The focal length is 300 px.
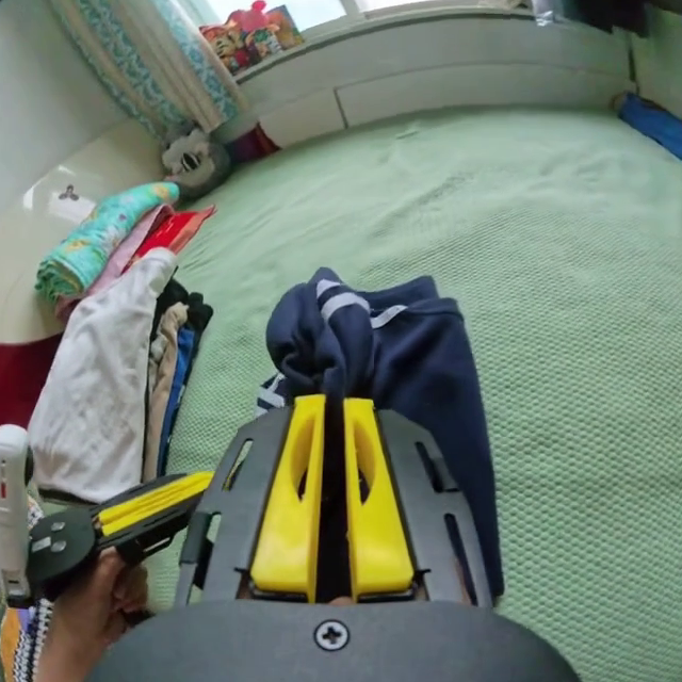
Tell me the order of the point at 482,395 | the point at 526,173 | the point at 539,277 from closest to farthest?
the point at 482,395 < the point at 539,277 < the point at 526,173

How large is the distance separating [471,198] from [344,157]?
1.743 feet

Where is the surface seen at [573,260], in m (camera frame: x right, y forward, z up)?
(0.268, 0.288, 0.110)

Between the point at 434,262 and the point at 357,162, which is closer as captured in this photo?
the point at 434,262

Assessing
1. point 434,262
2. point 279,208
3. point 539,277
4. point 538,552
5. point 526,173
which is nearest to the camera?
point 538,552

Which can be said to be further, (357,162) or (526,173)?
(357,162)

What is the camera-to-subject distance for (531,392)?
8.68 inches

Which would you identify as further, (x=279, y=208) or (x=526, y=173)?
(x=279, y=208)

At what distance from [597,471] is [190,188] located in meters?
1.531

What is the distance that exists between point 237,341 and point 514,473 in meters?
0.374

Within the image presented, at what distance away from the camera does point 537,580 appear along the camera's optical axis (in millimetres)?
132

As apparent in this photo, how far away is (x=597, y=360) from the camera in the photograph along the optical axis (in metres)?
0.210

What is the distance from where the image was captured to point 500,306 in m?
0.287

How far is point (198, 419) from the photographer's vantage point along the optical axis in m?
0.354

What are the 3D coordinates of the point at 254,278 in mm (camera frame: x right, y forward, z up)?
(-148, 507, 111)

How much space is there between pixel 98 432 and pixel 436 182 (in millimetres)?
663

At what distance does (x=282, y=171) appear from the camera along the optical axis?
3.156 ft

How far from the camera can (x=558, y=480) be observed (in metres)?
0.169

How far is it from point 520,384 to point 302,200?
0.630 meters

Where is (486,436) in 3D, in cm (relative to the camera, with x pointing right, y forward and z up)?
(11.5, 20.8, -7.0)

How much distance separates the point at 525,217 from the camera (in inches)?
14.39

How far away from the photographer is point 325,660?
0.030 meters

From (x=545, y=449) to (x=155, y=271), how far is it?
1.545 ft
